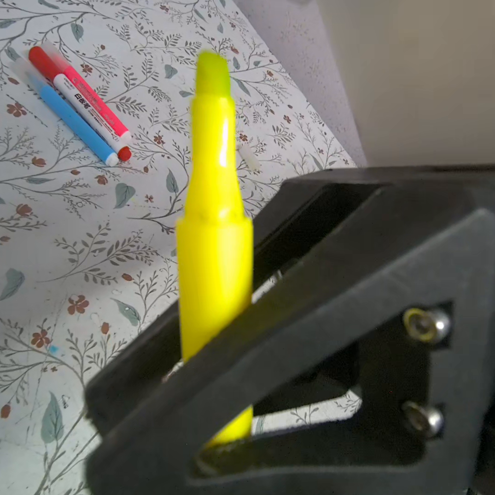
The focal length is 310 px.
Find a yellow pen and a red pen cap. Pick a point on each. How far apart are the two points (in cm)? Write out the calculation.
Yellow pen: pixel (214, 227), depth ≈ 6.3 cm
Red pen cap: pixel (39, 58), depth ≈ 33.1 cm
Gap in the image plane ≈ 29.6 cm
Depth gap = 33.1 − 6.3 = 26.8 cm
Total distance = √(gap in the image plane² + depth gap²) = √(29.6² + 26.8²) = 39.9 cm
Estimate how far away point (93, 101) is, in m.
0.341
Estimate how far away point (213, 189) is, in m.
0.064
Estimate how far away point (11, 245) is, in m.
0.258
